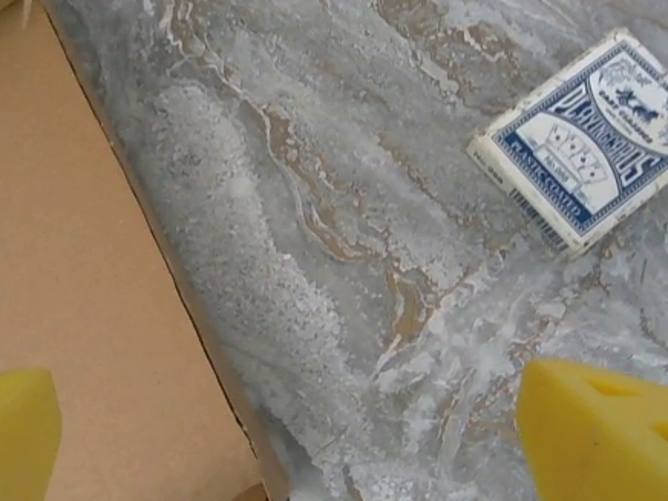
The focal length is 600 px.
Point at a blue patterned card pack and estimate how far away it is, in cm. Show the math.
Pixel: (598, 138)
Edge pixels: (548, 79), (647, 198)
Size in pixels = sqrt((647 - 548)^2 + (198 - 79)^2) = 155 px
Real size: about 6.5 cm
Distance = focal length * real size / size in pixels = 600 * 6.5 / 155 = 25.2 cm
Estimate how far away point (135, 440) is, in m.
0.24
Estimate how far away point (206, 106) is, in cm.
29.7
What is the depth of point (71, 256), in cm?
26.5
